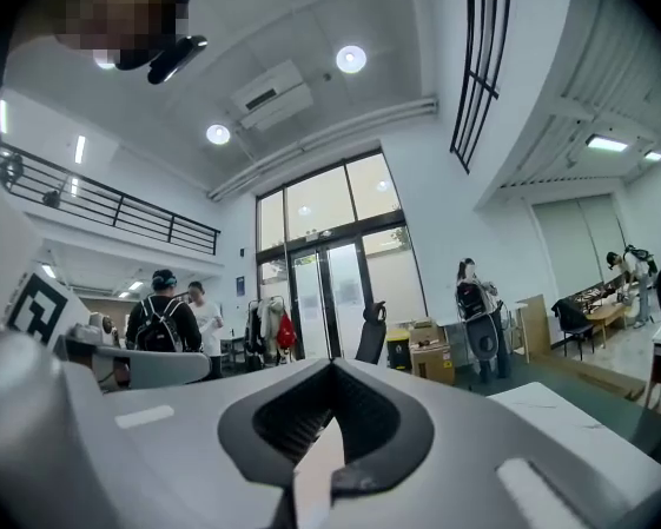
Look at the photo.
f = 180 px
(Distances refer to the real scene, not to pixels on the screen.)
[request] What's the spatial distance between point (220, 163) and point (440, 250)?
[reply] 559.8 cm
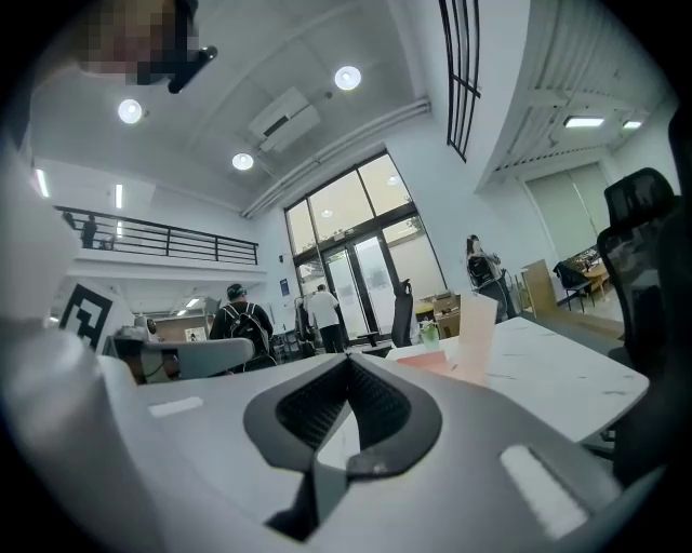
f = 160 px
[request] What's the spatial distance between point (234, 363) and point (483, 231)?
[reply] 342.4 cm
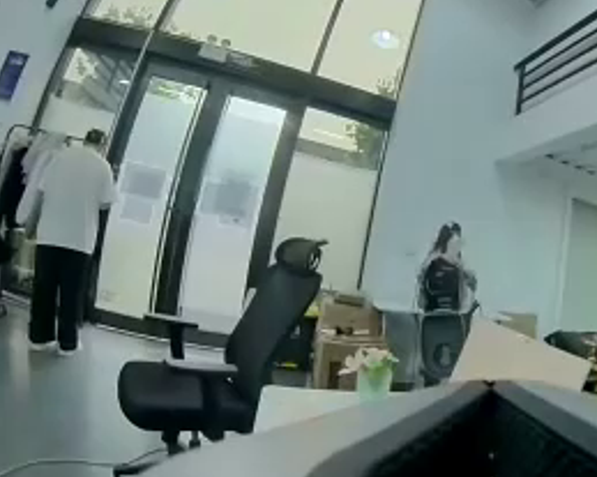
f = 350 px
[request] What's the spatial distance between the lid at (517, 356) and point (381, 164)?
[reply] 299.0 cm
